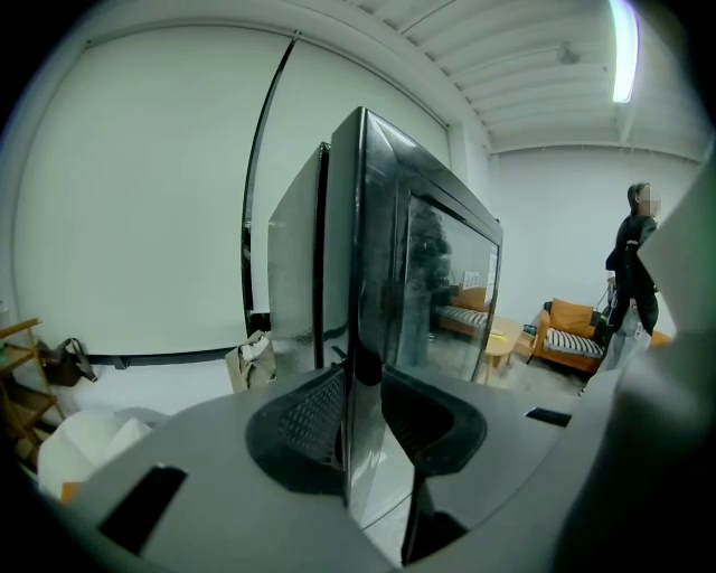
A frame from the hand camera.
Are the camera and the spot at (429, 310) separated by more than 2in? yes
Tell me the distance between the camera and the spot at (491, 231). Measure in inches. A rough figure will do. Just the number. 8
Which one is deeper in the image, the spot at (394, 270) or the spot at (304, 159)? spot at (304, 159)
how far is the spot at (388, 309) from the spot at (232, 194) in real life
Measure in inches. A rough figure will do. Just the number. 35
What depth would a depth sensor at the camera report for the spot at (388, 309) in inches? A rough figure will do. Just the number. 4
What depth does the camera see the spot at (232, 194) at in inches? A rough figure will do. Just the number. 24
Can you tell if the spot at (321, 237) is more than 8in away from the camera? no
